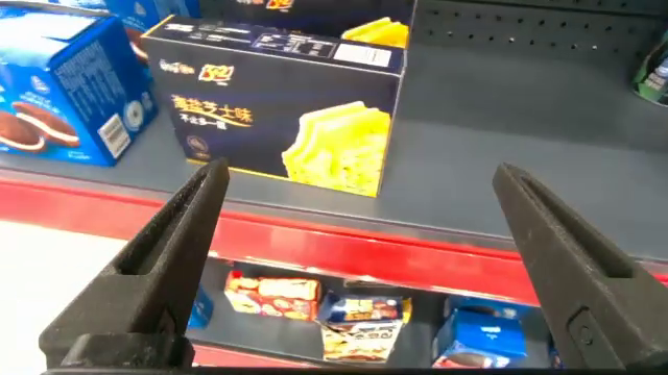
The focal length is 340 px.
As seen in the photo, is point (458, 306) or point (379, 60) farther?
point (458, 306)

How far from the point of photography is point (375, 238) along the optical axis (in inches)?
9.60

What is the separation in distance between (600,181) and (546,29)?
0.206 meters

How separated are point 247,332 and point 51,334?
1.903 feet

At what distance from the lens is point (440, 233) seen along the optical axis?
245mm

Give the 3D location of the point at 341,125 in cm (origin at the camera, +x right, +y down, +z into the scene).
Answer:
(0.5, -4.2, 21.8)

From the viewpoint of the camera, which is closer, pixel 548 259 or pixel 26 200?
pixel 548 259

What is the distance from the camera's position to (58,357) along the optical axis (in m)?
0.063

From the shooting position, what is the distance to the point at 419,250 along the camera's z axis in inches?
9.56

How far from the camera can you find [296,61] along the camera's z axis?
0.193m

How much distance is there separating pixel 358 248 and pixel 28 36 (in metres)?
0.262

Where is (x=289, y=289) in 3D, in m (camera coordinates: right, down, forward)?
(-0.072, 0.159, 0.558)

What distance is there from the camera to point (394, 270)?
0.831 feet

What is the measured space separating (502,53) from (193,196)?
1.419 feet

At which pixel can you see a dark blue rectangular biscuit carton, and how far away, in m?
(282,104), 0.216 m

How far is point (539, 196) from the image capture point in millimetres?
107

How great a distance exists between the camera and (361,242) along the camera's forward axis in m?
0.245

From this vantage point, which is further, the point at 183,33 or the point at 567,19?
the point at 567,19
